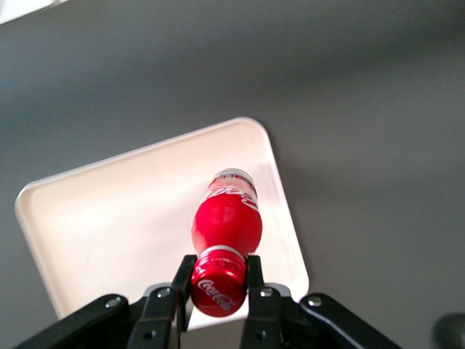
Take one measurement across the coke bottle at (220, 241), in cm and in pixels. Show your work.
Actual size ≈ 4.0 cm
Edge pixels: (191, 234), (254, 250)
Size in pixels = √((254 - 191)² + (250 - 234)²) = 65 px
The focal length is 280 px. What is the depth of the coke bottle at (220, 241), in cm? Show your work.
Distance = focal length · actual size / size in pixels = 280 · 4.0 / 65 = 17.2 cm
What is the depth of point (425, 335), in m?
0.37
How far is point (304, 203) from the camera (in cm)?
36.1
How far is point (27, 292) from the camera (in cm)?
40.7
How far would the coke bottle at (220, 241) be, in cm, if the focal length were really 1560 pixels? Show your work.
Distance = focal length · actual size / size in pixels = 1560 · 4.0 / 65 = 96.0 cm
